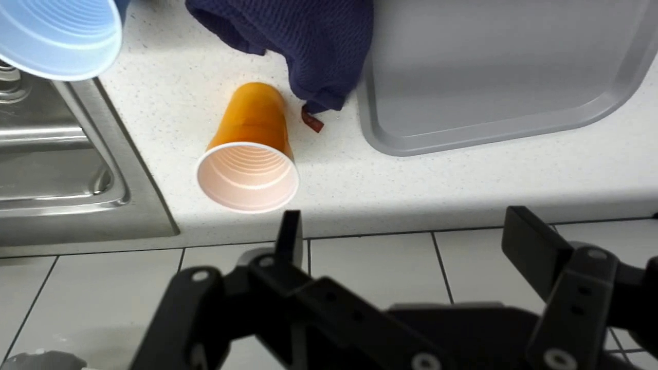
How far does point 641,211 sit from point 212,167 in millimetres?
671

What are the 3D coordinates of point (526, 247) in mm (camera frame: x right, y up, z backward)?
(72, -25, -140)

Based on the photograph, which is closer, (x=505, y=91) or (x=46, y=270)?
(x=505, y=91)

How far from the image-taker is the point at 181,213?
54.7cm

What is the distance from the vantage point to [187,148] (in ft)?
1.500

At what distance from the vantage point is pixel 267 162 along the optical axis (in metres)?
0.395

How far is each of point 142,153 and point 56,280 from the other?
29.3 cm

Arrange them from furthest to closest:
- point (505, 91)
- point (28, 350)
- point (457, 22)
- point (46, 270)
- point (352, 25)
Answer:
1. point (46, 270)
2. point (28, 350)
3. point (505, 91)
4. point (457, 22)
5. point (352, 25)

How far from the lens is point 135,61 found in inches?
14.63

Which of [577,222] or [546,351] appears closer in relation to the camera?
[546,351]

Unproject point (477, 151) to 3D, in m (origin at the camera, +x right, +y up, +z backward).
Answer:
(0.190, 0.039, -0.491)

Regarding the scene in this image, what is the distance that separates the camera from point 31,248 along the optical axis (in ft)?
1.925

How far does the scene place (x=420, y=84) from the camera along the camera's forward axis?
16.02 inches

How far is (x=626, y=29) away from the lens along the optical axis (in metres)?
0.375

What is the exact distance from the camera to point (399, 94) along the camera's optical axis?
1.363 feet

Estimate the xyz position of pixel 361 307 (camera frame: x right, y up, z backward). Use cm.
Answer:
(0.7, -2.9, -8.6)

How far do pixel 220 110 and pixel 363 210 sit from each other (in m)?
0.259

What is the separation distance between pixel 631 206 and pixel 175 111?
0.684 m

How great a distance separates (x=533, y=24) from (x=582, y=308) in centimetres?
36.4

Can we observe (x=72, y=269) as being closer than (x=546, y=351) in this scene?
No

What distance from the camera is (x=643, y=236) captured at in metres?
0.603

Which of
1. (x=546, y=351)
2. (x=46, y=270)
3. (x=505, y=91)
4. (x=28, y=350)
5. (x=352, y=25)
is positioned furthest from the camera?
(x=46, y=270)

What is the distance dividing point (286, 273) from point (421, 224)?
520 mm
